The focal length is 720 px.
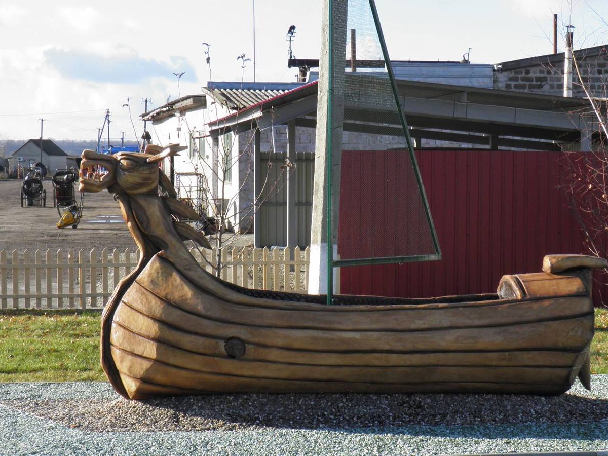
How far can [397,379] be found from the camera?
15.7 feet

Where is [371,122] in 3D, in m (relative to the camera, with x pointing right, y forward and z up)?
(0.52, 5.55, 0.81)

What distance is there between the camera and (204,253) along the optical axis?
9.60 metres

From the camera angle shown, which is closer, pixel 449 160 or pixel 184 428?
pixel 184 428

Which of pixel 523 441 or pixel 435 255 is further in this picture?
pixel 435 255

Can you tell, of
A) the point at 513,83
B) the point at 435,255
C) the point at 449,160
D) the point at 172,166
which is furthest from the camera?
the point at 513,83

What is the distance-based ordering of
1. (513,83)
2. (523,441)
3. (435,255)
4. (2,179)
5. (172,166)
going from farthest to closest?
1. (2,179)
2. (513,83)
3. (172,166)
4. (435,255)
5. (523,441)

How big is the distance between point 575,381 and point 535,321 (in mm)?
1551

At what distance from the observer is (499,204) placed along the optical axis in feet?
31.5

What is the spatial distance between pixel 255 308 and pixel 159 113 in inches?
938

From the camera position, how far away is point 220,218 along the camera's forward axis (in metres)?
8.10

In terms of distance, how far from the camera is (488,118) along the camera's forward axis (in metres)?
10.5

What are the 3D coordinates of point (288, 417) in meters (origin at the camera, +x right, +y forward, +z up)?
(-0.10, 4.75, -1.25)

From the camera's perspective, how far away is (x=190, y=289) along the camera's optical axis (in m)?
4.77

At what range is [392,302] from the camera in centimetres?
546

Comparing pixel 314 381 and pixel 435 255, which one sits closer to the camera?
pixel 314 381

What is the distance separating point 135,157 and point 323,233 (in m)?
1.70

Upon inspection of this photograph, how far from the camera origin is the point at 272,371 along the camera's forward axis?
4.71 meters

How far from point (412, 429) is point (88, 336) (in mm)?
4598

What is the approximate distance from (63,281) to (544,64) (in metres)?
12.4

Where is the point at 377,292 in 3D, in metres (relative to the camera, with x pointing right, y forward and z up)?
(0.98, 9.56, -0.85)

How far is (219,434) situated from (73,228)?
17.8 metres

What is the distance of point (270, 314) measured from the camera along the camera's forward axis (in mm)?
4721
